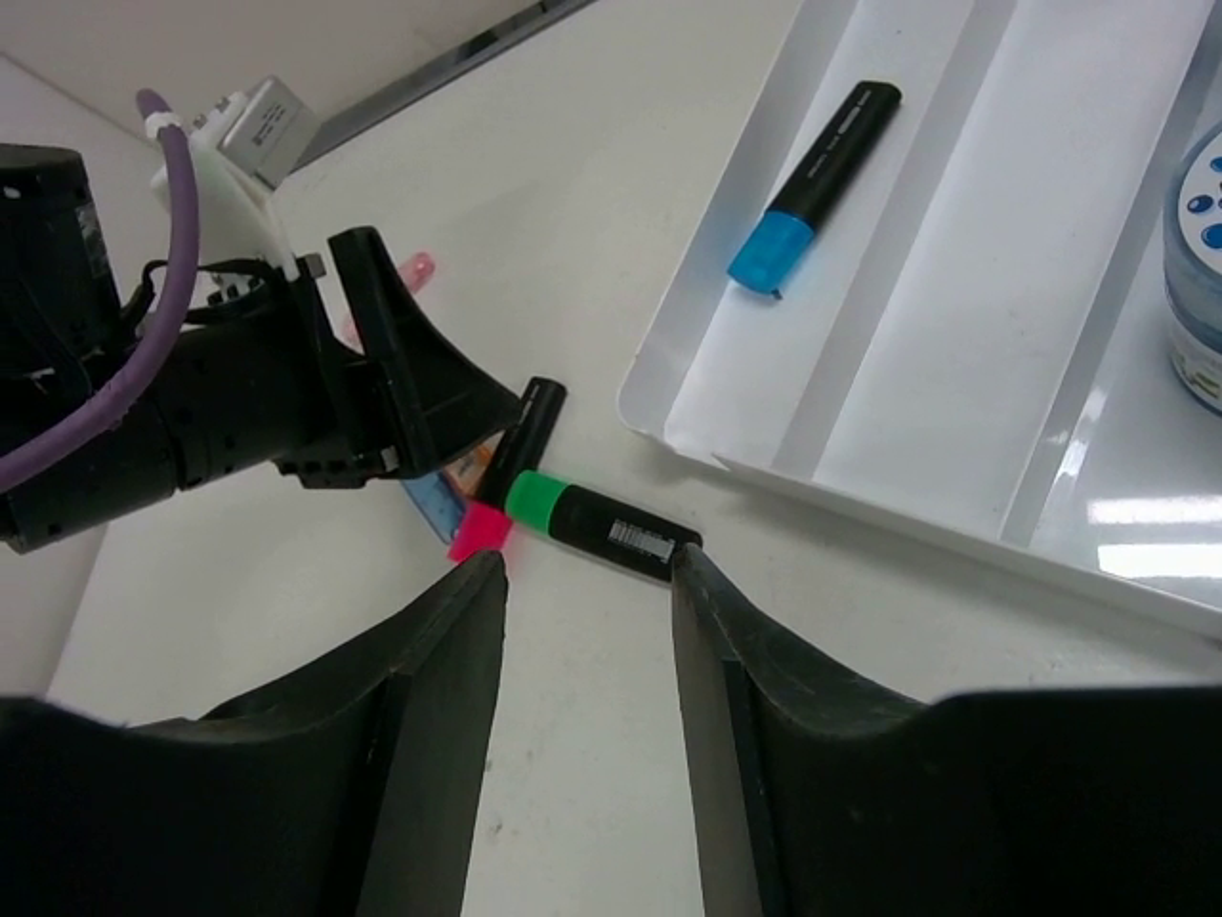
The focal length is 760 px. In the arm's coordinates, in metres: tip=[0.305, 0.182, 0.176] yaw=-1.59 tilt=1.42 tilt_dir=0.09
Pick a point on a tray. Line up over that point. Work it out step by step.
Tray: at (957, 383)
Going straight down, the gripper lands at: (863, 695)
Offset right in the image ≈ 0.056 m
Offset up in the image ≈ 0.102 m
Image right, in the arm's axes = (cos(yaw), sin(yaw)) = (cos(-1.59), sin(-1.59)) = (-0.019, -1.000)
Image up, in the arm's axes = (-sin(yaw), cos(yaw)) = (1.000, -0.019)
Move = offset right × image right + offset up × image up = 0.056 × (-0.019, -1.000) + 0.102 × (1.000, -0.019) = (0.101, -0.058) m
Goal = tip + move = (0.305, 0.182) + (0.101, -0.058) = (0.406, 0.124) m
Length of the move = √(0.101² + (-0.058)²) = 0.116 m
Lined up before the move (within 0.02 m)? 0.116 ≥ 0.02, so no
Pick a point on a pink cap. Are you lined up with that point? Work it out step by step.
Pink cap: at (485, 526)
Going straight down, the gripper lands at: (863, 695)
Offset right in the image ≈ -0.167 m
Offset up in the image ≈ 0.102 m
Image right, in the arm's axes = (cos(yaw), sin(yaw)) = (cos(-1.59), sin(-1.59)) = (-0.019, -1.000)
Image up, in the arm's axes = (-sin(yaw), cos(yaw)) = (1.000, -0.019)
Move = offset right × image right + offset up × image up = -0.167 × (-0.019, -1.000) + 0.102 × (1.000, -0.019) = (0.105, 0.165) m
Goal = tip + move = (0.305, 0.182) + (0.105, 0.165) = (0.410, 0.347) m
Length of the move = √(0.105² + 0.165²) = 0.196 m
Lined up (within 0.02 m)? 0.196 ≥ 0.02, so no
